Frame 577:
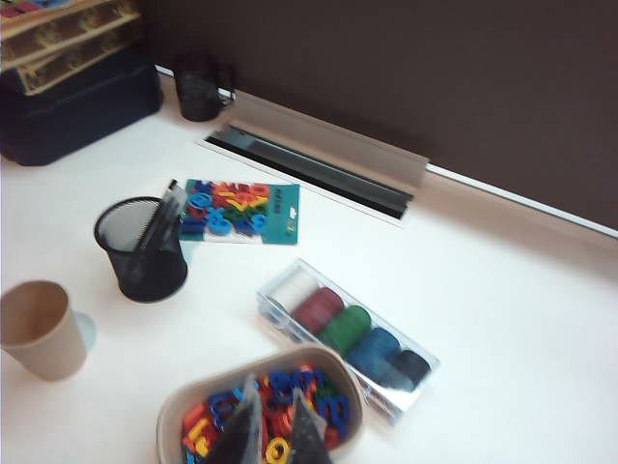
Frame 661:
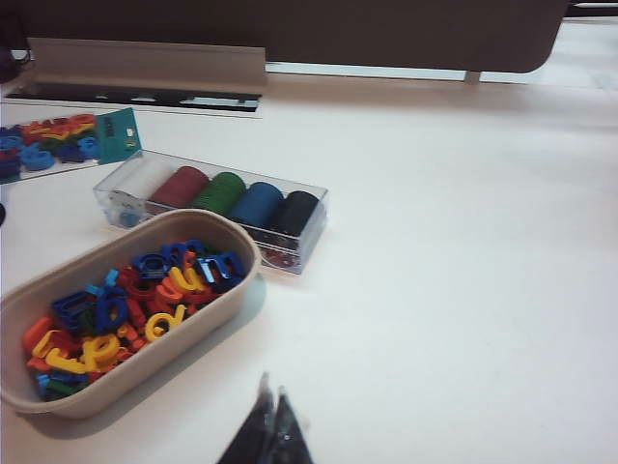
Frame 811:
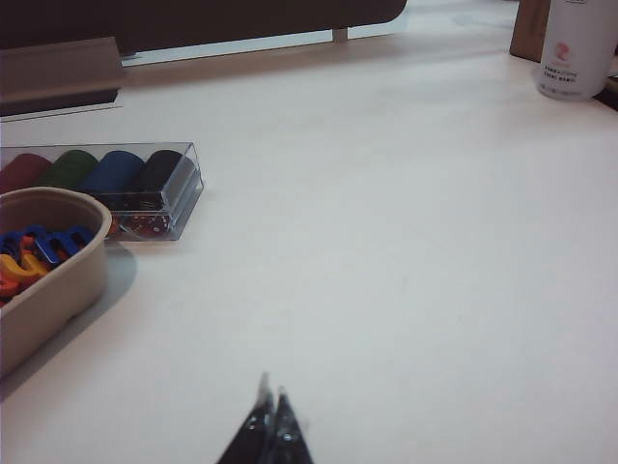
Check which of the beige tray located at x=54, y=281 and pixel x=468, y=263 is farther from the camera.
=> Pixel x=468, y=263.
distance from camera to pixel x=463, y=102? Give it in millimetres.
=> Approximately 481 millimeters.
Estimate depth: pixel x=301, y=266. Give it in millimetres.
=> Approximately 298 millimeters.
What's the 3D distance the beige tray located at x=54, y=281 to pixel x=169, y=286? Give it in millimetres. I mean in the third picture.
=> Approximately 71 millimeters.
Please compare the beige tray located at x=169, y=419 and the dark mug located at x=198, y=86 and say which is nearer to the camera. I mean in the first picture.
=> The beige tray.
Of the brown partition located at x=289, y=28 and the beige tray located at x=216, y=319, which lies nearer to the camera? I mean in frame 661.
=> The beige tray.
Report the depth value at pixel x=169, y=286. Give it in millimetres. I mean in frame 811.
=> Approximately 293 millimeters.
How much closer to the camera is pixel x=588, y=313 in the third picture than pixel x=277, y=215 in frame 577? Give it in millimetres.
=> 404 millimeters.
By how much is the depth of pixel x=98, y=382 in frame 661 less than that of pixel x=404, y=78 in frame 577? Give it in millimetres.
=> 402 millimeters.
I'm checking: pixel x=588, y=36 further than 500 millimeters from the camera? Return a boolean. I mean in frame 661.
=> True
